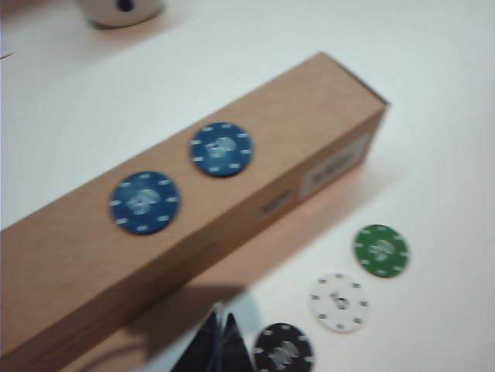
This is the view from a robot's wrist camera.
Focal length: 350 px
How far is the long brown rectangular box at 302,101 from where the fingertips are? 17.2 cm
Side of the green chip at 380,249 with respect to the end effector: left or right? right
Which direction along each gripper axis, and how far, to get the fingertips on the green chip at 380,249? 10.0 cm to the right, then 8.4 cm down, then 13.8 cm forward
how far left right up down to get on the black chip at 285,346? 2.8 cm to the right, then 12.1 cm down
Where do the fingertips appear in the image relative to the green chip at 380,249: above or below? below
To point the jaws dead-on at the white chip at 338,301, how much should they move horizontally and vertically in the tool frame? 6.6 cm to the right, then 10.5 cm down
